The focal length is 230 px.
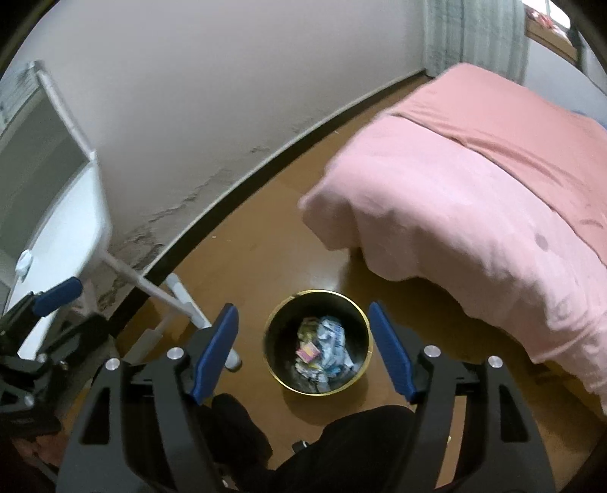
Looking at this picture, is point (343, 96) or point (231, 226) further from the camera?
point (343, 96)

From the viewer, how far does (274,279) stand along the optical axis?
34.31 inches

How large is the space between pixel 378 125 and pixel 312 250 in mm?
524

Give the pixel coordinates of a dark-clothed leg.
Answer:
(360,444)

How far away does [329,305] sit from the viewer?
0.590 m

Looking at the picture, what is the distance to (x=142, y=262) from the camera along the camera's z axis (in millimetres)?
861

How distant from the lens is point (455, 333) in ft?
2.077

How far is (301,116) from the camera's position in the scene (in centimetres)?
111.1

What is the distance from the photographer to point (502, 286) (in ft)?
1.062

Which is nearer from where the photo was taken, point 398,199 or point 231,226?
point 398,199

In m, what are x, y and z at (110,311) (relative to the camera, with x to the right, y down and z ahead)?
(-0.921, 0.296, 0.786)

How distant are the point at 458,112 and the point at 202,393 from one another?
94.9 cm

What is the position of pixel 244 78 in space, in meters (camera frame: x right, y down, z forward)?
(-0.249, -0.709, 0.753)

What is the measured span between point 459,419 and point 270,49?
1584 millimetres

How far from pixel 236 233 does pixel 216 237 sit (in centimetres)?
10.4

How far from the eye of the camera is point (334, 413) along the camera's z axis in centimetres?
58.9

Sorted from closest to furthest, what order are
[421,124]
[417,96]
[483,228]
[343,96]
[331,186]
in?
[483,228]
[331,186]
[421,124]
[417,96]
[343,96]

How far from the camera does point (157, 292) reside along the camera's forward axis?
0.602 metres
